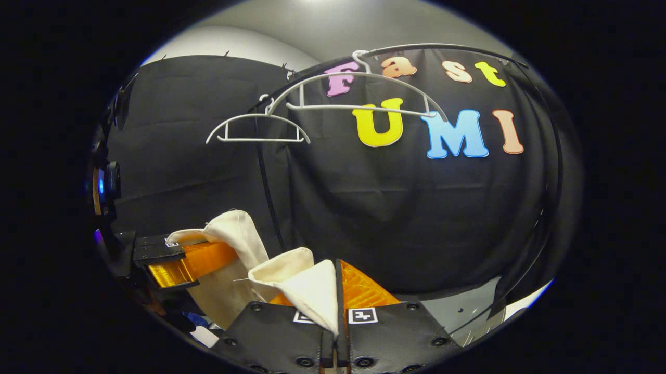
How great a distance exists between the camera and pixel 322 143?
3.104ft

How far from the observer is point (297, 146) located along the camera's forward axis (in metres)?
1.023

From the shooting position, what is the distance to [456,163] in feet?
2.054

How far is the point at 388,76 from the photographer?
756 millimetres

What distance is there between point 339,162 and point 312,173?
0.620ft

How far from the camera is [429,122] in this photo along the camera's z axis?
68.1 cm

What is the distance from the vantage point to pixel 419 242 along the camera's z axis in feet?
2.429

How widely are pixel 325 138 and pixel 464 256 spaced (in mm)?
1117

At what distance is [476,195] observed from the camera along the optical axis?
0.591 meters

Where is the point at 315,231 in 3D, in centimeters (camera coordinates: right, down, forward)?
(-12.1, 29.2, 102.1)

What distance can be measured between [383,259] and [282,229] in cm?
65.7

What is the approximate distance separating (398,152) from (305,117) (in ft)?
2.191

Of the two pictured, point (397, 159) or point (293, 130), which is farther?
point (293, 130)

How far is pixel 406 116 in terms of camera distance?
725mm

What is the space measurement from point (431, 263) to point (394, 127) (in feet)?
2.780

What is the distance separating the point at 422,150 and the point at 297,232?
953 mm

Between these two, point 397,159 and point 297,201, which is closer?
point 397,159

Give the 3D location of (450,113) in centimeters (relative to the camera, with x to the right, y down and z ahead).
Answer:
(60.9, -46.3, 62.6)

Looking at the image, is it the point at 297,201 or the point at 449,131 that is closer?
the point at 449,131

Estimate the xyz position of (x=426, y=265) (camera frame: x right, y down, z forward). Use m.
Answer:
(0.510, 0.470, 0.731)

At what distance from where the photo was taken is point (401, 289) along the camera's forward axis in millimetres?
815
